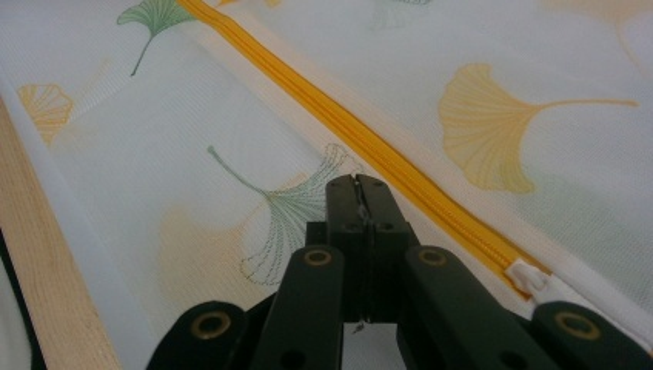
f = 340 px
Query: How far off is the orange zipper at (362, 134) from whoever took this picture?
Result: 4.9 in
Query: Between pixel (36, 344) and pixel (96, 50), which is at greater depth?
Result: pixel (96, 50)
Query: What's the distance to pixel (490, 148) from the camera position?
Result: 4.5 in
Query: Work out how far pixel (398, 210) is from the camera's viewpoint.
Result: 3.3 in
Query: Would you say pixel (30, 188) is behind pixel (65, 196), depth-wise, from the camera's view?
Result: yes
